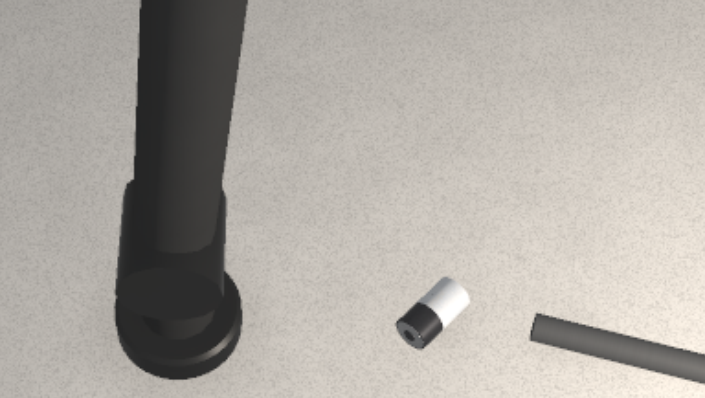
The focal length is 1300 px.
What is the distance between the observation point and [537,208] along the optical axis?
122.7 centimetres

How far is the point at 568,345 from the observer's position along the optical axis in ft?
3.707

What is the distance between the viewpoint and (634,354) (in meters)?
1.123

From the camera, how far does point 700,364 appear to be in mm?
1119

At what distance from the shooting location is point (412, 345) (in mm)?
1134

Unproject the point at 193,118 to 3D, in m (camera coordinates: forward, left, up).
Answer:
(0.830, 0.102, 0.052)

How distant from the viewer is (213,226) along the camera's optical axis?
38.43 inches

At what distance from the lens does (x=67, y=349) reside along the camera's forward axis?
1111 mm

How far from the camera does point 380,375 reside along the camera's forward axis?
3.673ft

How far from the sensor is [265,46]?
1.312 meters
